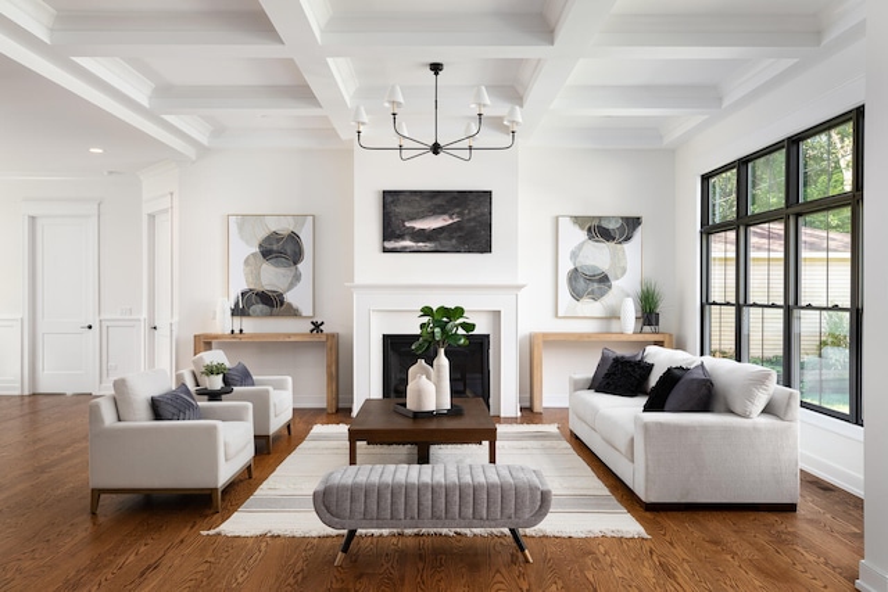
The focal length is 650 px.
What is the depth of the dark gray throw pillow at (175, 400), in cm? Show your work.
Endpoints: (150, 403), (198, 403)
Actual span ≈ 28.6 cm
Span in pixels = 198 - 150 = 48 px
Distance from the camera = focal length × actual span / span in pixels = 650 × 28.6 / 48 = 387.3 cm
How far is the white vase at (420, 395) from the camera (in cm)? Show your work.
Endpoints: (420, 374), (420, 412)
Actual span ≈ 25.8 cm
Span in pixels = 412 - 374 = 38 px
Distance from the camera = focal length × actual span / span in pixels = 650 × 25.8 / 38 = 441.3 cm
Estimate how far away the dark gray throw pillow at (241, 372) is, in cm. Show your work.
Endpoints: (223, 378), (254, 378)
Actual span ≈ 25.3 cm
Span in pixels = 254 - 223 = 31 px
Distance from the camera = focal length × actual span / span in pixels = 650 × 25.3 / 31 = 530.5 cm
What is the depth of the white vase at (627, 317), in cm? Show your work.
Endpoints: (628, 296), (628, 334)
Actual span ≈ 39.5 cm
Span in pixels = 334 - 296 = 38 px
Distance from the camera = focal length × actual span / span in pixels = 650 × 39.5 / 38 = 675.7 cm
